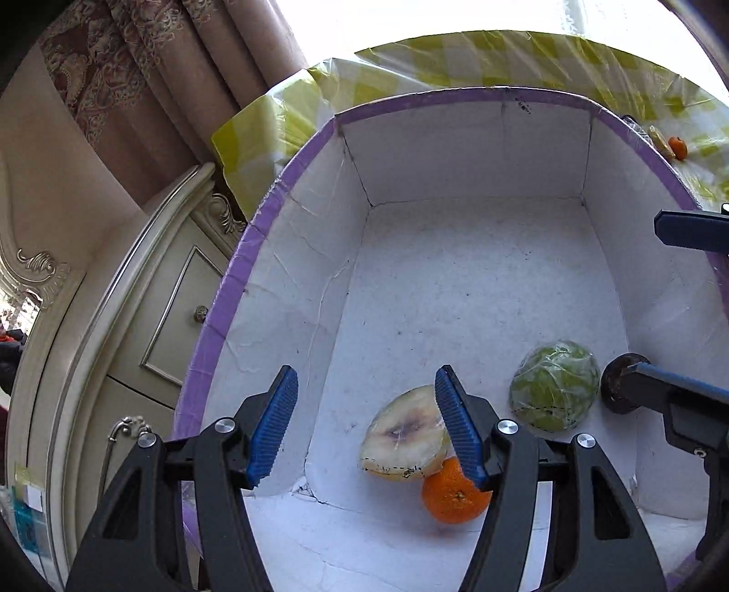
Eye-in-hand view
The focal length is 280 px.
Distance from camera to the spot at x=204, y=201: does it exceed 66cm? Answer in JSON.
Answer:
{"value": false}
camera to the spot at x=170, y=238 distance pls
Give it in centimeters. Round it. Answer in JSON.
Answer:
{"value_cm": 33}
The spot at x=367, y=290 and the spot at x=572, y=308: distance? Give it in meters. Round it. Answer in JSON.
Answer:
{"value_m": 0.17}
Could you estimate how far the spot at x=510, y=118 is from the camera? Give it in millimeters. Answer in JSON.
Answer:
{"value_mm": 173}
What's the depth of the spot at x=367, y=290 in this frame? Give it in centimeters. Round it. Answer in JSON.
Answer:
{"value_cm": 25}
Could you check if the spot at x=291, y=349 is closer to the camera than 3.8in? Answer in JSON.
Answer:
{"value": false}
